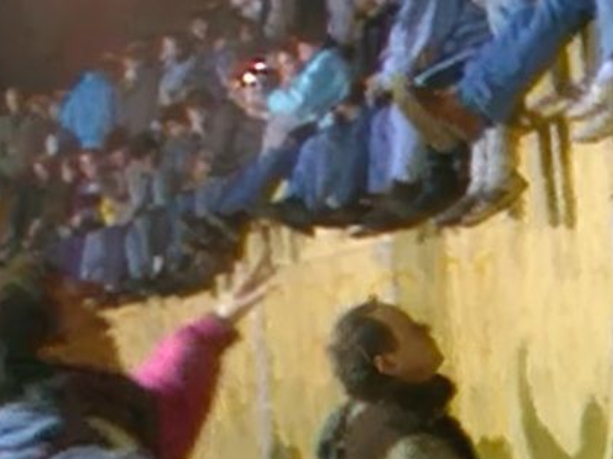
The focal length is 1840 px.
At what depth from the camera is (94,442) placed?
10.4 feet

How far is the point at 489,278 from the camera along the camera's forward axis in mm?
9048

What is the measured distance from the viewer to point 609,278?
786 centimetres

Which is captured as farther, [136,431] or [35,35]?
[35,35]

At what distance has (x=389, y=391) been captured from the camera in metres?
4.12

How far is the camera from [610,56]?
23.3 feet

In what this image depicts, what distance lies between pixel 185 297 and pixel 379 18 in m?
3.70

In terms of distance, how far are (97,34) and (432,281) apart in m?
9.48

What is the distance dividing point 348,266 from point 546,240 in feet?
7.54

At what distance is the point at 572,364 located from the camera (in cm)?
816

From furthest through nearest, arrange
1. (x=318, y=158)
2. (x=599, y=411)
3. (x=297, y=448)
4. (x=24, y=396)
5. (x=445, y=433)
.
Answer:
(x=297, y=448), (x=318, y=158), (x=599, y=411), (x=445, y=433), (x=24, y=396)

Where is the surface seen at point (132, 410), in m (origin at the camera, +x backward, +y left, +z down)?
(-3.33, 0.31, 0.33)

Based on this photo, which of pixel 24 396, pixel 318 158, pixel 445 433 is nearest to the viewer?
pixel 24 396

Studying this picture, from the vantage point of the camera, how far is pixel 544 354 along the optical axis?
8.45 metres

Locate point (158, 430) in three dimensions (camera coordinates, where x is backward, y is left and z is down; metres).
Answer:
(-3.69, 0.30, 0.40)

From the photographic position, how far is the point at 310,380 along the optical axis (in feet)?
36.8

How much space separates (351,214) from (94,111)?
573 cm

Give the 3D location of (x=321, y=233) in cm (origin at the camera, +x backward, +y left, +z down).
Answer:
(-1087, -9, 2)

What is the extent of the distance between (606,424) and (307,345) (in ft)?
11.9

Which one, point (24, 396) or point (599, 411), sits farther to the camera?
point (599, 411)

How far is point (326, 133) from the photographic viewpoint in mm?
9700

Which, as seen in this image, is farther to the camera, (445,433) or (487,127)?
(487,127)

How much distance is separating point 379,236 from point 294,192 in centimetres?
54
